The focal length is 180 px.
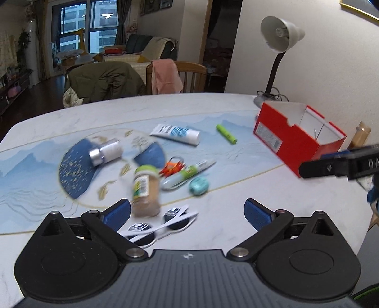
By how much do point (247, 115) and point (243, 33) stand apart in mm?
837

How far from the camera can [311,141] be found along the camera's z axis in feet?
1.131

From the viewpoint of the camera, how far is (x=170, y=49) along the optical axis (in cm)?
188.7

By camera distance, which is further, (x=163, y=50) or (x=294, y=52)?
(x=163, y=50)

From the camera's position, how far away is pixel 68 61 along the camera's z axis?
2328 mm

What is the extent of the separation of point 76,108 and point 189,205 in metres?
0.536

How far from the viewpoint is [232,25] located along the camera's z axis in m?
3.461

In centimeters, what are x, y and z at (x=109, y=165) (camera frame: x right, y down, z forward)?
(-16.9, 1.5, 35.6)

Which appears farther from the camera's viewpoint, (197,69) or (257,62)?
(197,69)

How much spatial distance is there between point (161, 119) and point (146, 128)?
2.73 inches

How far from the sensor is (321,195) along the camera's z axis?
35.7 cm

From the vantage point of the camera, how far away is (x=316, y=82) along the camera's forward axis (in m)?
0.669

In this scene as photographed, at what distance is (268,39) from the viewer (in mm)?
505

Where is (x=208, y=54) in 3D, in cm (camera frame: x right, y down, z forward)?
(48.1, -233.4, 352.2)

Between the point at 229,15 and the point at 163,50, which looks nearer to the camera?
the point at 163,50

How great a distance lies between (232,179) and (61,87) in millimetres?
3781

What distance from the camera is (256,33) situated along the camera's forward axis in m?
0.899
